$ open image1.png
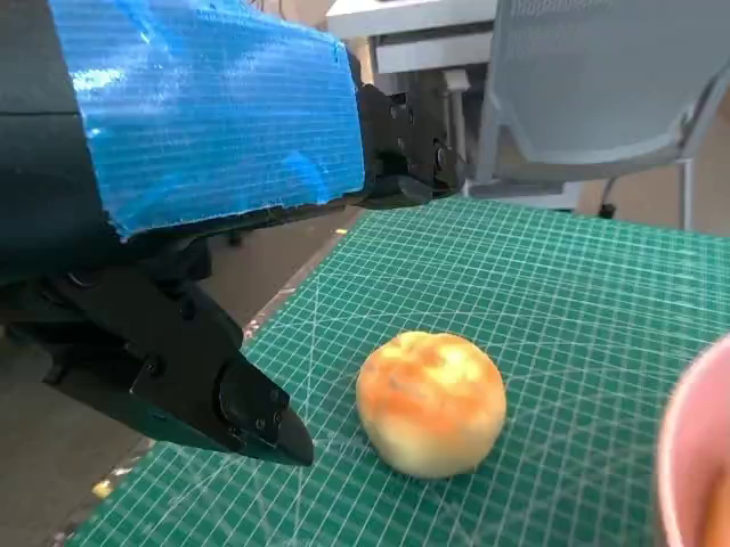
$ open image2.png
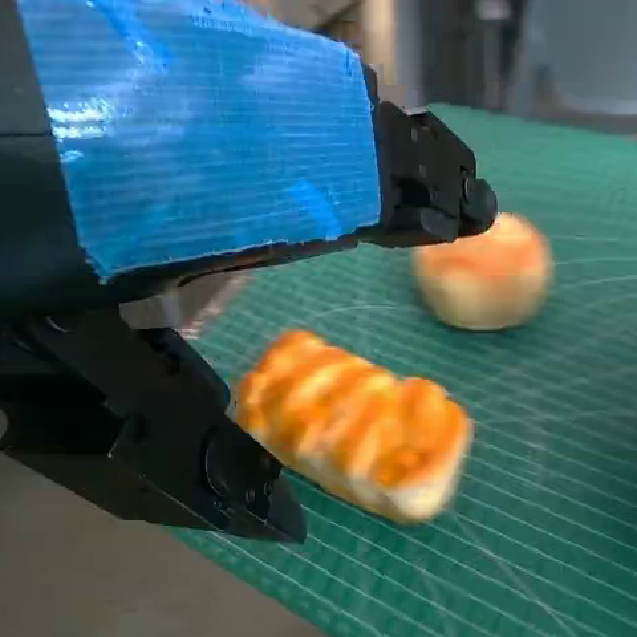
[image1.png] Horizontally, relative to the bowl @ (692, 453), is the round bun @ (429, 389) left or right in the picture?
left
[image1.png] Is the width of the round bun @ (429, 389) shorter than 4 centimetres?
no
